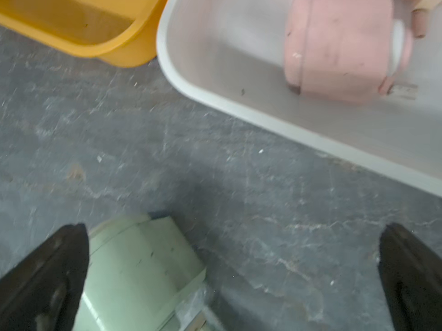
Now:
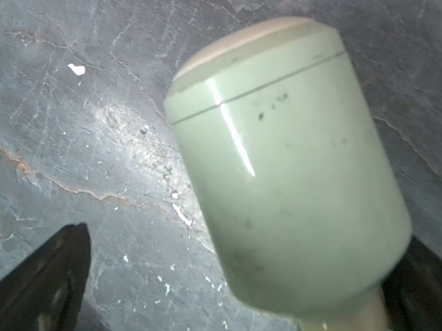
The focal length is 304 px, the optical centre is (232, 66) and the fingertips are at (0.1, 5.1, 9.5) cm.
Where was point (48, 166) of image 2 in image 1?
out of view
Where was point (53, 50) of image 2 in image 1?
[3, 259]
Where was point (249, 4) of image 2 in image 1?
[123, 194]
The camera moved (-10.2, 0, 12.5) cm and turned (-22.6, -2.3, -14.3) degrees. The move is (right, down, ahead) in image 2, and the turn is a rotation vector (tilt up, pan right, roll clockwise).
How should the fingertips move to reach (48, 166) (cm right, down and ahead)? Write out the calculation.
In image 1: out of view, so can't triangulate
Estimated depth ≈ 18.1 cm
Right of the camera ≈ -10.9 cm
Down from the camera ≈ 5.6 cm
Offset = (right, down, depth) - fingertips = (-10.9, 5.6, 18.1) - (0.1, 5.1, 9.5) = (-11.0, 0.5, 8.6) cm
Is that point where the fingertips would close? no
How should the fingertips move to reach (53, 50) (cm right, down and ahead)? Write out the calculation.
In image 1: (3, 259)
Lens distortion: small
With the camera's turn undone = (3, 259) rotated by (22.6, 2.3, 14.3) degrees = (25, 67)
Disparity in x = 25 - 53 = -28 px
Pixels from centre = 25 - 232 = -207 px
Depth = (focal length * move right - pixels from centre * move ahead) / disparity = (304 * (-10.2) - (-207) * 12.5) / (-28) = (-3100.8 - (-2587.5)) / (-28) = -513.3 / (-28) = 18.3 cm
Right of the camera ≈ -10.8 cm
Down from the camera ≈ -0.8 cm
Offset = (right, down, depth) - fingertips = (-10.8, -0.8, 18.3) - (0.1, 5.1, 9.5) = (-10.9, -5.9, 8.8) cm
Is that point where the fingertips would close? no
